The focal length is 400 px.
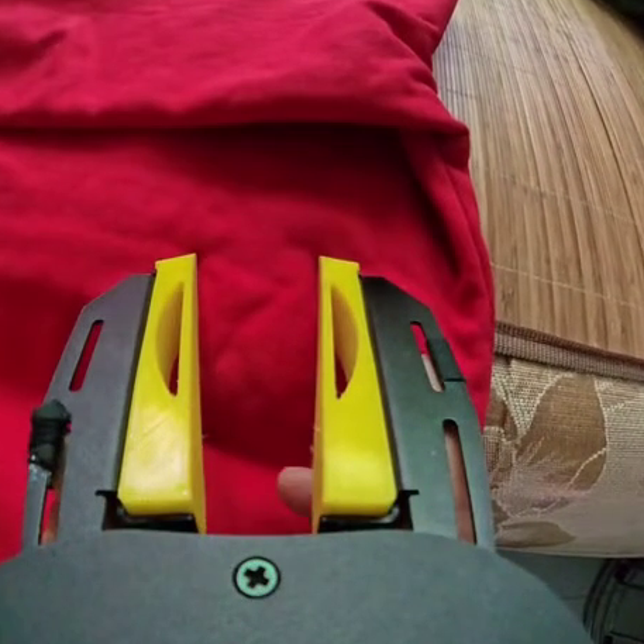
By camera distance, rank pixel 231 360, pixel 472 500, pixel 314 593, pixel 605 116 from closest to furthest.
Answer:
pixel 314 593, pixel 472 500, pixel 231 360, pixel 605 116

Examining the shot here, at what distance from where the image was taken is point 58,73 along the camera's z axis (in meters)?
0.176

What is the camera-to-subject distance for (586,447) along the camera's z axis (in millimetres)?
174

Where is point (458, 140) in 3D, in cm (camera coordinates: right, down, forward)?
(7.2, -9.0, 18.2)

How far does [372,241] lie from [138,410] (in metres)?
0.132

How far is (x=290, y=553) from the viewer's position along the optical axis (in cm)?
5.0

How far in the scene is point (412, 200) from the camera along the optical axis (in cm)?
18.6

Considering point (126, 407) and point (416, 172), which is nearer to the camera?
point (126, 407)

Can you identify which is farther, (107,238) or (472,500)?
(107,238)

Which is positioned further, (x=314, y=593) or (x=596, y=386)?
(x=596, y=386)

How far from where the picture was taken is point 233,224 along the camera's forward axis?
0.170 metres

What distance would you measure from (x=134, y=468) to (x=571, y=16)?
0.538m

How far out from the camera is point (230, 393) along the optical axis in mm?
150

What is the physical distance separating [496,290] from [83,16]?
0.329 metres

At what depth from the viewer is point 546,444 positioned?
173 millimetres

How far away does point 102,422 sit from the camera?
68 millimetres

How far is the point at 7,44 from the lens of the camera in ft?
0.561

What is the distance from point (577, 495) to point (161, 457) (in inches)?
8.46

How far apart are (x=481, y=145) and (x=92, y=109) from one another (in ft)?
0.755

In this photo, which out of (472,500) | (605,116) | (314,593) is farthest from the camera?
(605,116)

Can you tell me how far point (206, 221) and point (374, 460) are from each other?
0.443 feet

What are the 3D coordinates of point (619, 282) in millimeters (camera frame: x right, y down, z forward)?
(179, -19, 200)

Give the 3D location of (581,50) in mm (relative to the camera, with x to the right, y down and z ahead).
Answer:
(267, -253, 284)
